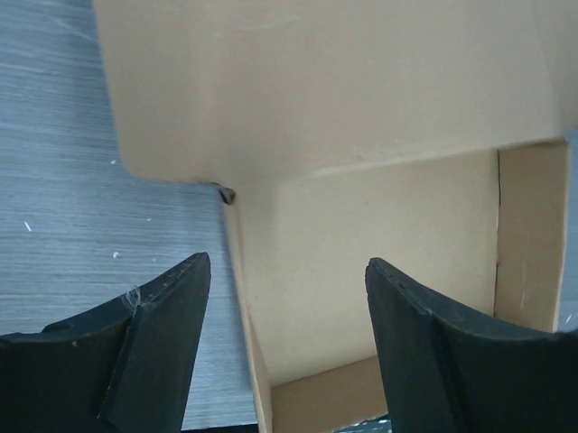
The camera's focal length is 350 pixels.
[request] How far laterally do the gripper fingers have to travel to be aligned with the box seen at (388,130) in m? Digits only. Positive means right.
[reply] +0.068
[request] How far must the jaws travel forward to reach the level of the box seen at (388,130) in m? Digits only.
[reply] 0.115
